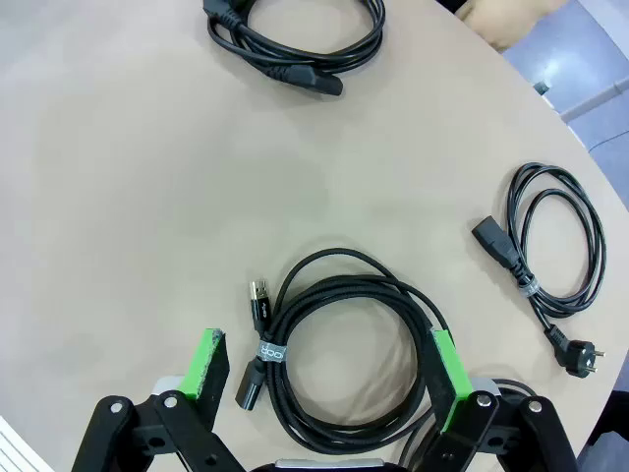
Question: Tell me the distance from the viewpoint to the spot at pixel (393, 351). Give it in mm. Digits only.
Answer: 260

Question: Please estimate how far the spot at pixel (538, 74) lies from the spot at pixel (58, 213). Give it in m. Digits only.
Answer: 2.066

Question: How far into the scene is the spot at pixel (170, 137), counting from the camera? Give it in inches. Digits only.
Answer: 9.8

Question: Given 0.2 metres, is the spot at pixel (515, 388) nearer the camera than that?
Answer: no

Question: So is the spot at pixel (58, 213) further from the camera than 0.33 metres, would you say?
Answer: no

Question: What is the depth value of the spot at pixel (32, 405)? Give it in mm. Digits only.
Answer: 203

